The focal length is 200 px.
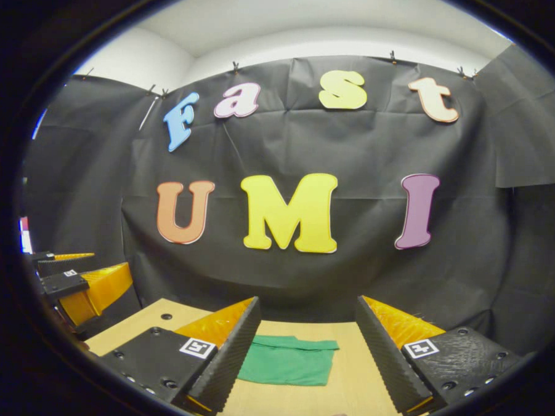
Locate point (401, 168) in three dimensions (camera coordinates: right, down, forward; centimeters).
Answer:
(45.1, -17.2, 61.1)

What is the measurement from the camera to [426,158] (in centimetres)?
58.1

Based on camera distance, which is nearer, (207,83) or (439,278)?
(439,278)

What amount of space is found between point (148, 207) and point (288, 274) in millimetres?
743

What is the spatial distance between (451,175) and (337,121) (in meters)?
0.53

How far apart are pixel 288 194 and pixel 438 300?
78.7 centimetres

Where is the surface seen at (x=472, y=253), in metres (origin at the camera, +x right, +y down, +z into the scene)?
(0.782, 0.208, 0.484)

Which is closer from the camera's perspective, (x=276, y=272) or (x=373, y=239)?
(x=373, y=239)

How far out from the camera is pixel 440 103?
55.1 cm

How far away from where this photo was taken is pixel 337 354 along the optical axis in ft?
1.45

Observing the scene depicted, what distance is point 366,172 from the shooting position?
0.64 m

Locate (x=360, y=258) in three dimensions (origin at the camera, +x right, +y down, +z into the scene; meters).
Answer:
(0.286, 0.200, 0.629)

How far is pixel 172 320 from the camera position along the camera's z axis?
59.6cm

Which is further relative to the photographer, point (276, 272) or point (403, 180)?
point (276, 272)

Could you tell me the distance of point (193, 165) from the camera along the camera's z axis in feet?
2.63

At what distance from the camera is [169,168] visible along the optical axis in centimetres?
82.5

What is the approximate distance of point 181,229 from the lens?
0.77m

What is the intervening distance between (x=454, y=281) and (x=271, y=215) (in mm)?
805

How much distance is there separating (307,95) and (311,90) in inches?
1.56

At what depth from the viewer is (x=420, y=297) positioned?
1.832 ft

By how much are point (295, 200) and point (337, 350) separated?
2.013 feet
